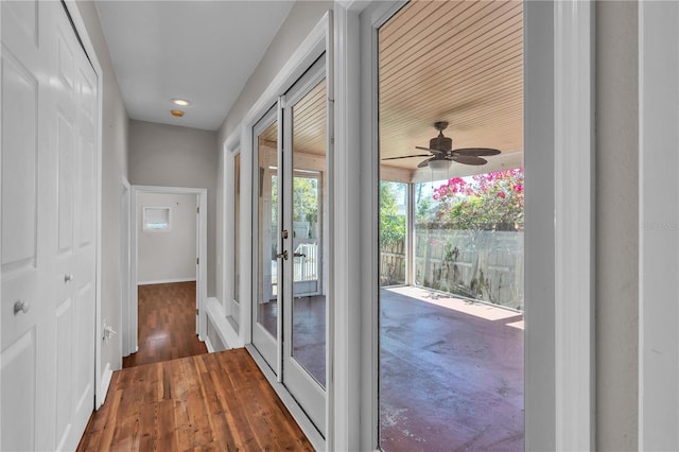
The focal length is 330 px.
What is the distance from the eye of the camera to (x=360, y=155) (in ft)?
4.64

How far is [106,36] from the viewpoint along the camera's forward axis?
7.58ft

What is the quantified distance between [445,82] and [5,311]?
4.85 feet

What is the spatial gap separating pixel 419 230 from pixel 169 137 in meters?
4.24

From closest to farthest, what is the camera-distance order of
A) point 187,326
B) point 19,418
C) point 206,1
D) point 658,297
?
point 658,297, point 19,418, point 206,1, point 187,326

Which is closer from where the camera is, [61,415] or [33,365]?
[33,365]

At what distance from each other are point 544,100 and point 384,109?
0.71 m

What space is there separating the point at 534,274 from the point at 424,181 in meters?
0.51

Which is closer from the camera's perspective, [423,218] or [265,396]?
[423,218]

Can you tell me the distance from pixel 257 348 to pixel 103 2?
259 cm

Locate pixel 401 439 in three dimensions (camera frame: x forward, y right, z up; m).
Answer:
(1.26, 0.24, -0.81)

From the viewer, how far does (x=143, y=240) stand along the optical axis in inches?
317

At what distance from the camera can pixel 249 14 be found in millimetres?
2059

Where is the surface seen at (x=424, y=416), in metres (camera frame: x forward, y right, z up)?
(1.16, 0.30, -0.67)

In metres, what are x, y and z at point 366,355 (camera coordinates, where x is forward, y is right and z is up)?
(1.38, 0.11, -0.54)

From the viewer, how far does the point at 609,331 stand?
0.57 m

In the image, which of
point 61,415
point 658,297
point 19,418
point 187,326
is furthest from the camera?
point 187,326

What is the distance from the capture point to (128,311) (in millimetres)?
4066

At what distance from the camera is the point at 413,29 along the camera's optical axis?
3.94 feet

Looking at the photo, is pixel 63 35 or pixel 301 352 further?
pixel 301 352

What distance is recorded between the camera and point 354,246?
1.40 meters

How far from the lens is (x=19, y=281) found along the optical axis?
3.30 feet

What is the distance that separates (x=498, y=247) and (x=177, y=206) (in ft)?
28.9
